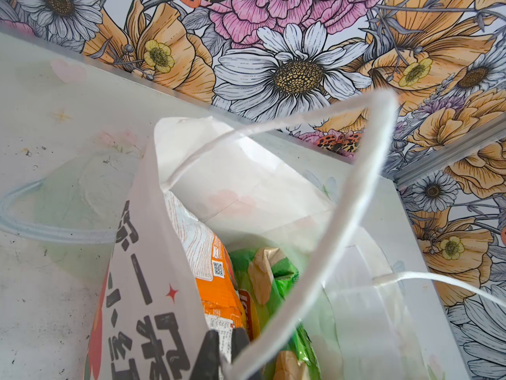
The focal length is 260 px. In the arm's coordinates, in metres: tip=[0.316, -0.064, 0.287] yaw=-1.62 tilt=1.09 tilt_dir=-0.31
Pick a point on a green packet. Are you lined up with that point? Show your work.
Green packet: pixel (265, 274)
Where the gripper would land if lowered vertically: (225, 347)
Error right in the picture ≈ 0.084 m
Error up in the picture ≈ 0.060 m
Picture right, in the arm's axes = (cos(yaw), sin(yaw)) = (cos(-1.62), sin(-1.62)) = (-0.049, -0.999)
Picture up, in the arm's axes = (-sin(yaw), cos(yaw)) = (0.999, -0.049)
Move = error right × picture right + error up × picture up = 0.084 × (-0.049, -0.999) + 0.060 × (0.999, -0.049) = (0.056, -0.087) m
Target = tip + move = (0.316, -0.064) + (0.056, -0.087) = (0.372, -0.151) m
Length of the move = √(0.056² + (-0.087)²) = 0.103 m
Lined up (within 0.02 m)? 0.103 ≥ 0.02, so no
